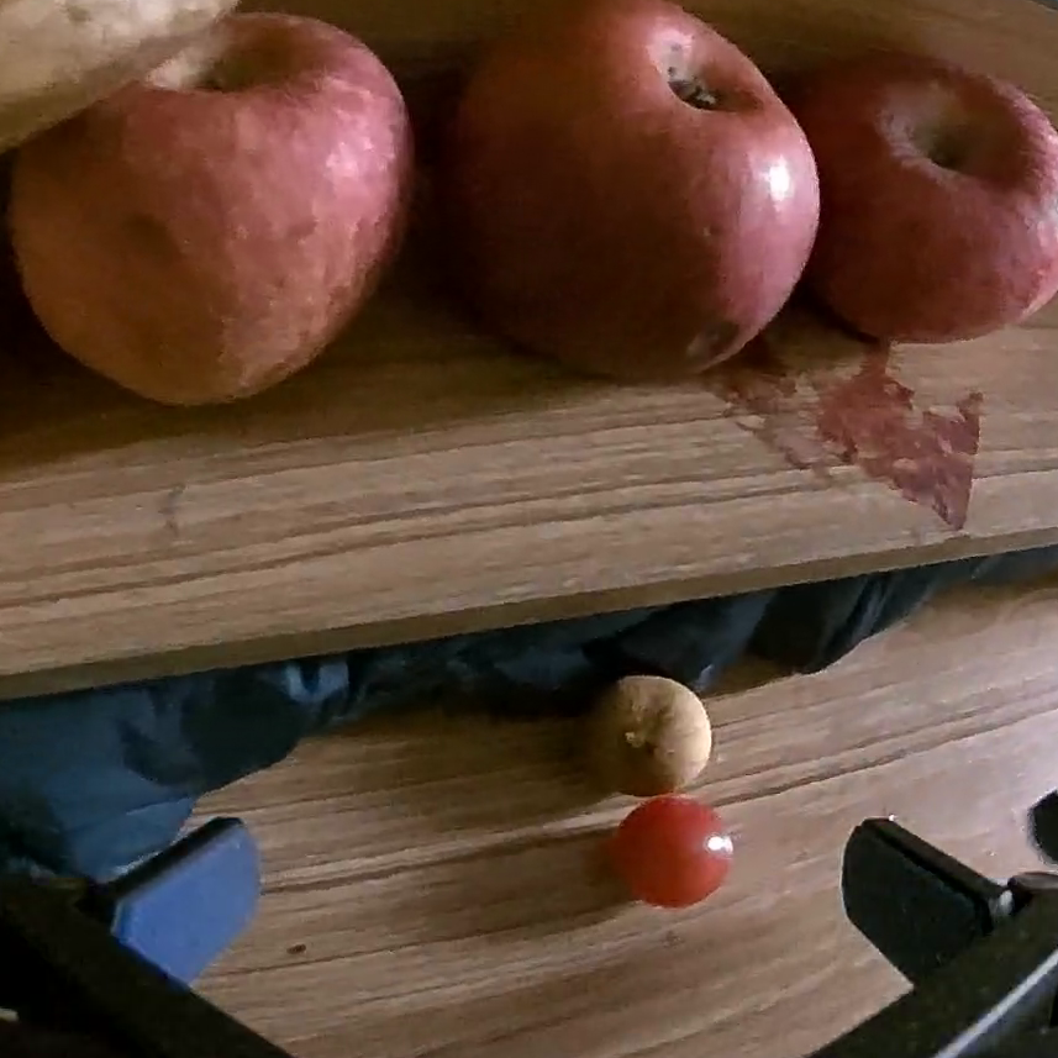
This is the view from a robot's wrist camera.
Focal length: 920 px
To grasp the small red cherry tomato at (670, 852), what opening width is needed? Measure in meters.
0.025 meters
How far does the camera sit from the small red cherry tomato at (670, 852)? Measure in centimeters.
18.4 centimeters
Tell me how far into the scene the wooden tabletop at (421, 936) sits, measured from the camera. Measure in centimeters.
18.4 centimeters
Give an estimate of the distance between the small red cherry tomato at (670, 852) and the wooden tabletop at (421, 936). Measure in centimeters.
5.6 centimeters
